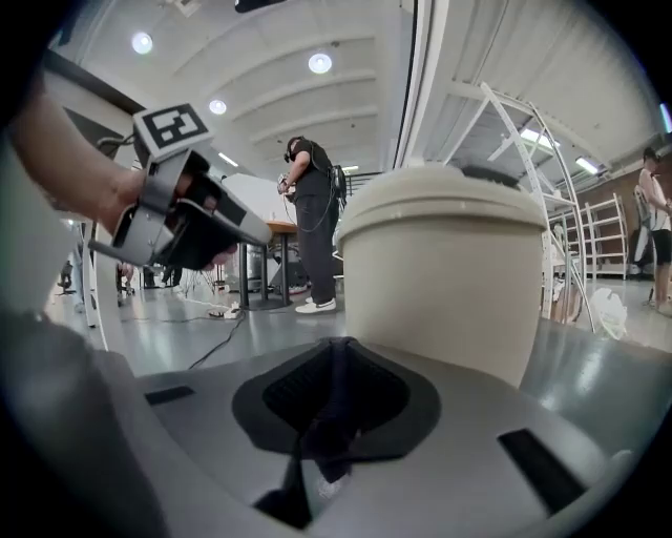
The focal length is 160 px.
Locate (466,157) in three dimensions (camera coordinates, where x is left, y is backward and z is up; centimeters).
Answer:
(-152.7, -133.5, 124.7)

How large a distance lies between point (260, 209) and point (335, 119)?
439.6 centimetres

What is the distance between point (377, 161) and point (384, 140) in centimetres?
156.2

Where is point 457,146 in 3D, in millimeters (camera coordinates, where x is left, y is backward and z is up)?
(-1283, -1210, 1242)

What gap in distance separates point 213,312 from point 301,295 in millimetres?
1119

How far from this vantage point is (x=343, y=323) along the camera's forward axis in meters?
0.971

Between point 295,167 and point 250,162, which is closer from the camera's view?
point 295,167

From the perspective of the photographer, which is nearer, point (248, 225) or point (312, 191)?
point (248, 225)

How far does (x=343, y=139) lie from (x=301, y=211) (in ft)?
21.391

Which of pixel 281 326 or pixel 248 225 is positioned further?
pixel 281 326

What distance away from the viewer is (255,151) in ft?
19.300

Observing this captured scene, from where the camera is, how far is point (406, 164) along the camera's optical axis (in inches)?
108.91

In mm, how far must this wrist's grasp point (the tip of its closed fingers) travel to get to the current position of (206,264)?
159

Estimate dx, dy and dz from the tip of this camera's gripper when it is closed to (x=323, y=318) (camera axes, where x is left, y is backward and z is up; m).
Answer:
(0.083, -0.951, -0.334)

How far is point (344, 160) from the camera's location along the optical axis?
682.1cm

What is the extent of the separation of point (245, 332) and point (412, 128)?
3.482 metres

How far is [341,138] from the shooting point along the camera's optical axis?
18.210 ft

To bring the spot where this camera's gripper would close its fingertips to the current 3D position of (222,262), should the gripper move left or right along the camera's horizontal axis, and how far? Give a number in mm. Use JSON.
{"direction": "left", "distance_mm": 131}

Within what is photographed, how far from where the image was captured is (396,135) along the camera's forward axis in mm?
4545

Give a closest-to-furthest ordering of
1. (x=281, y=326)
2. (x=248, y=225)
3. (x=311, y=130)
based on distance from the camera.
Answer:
(x=248, y=225) → (x=281, y=326) → (x=311, y=130)

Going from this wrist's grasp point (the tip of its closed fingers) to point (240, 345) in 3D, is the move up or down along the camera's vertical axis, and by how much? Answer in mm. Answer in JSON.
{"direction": "down", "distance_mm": 333}

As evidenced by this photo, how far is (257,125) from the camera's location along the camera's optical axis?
4.549 meters

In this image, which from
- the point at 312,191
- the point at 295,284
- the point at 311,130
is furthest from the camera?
the point at 311,130

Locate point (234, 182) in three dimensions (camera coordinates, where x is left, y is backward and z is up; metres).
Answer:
(3.380, -4.365, 2.669)

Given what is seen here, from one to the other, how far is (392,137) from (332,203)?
5.929 m

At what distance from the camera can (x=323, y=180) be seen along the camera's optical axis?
1.178 meters

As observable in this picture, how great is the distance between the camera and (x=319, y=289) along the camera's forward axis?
118.0 centimetres
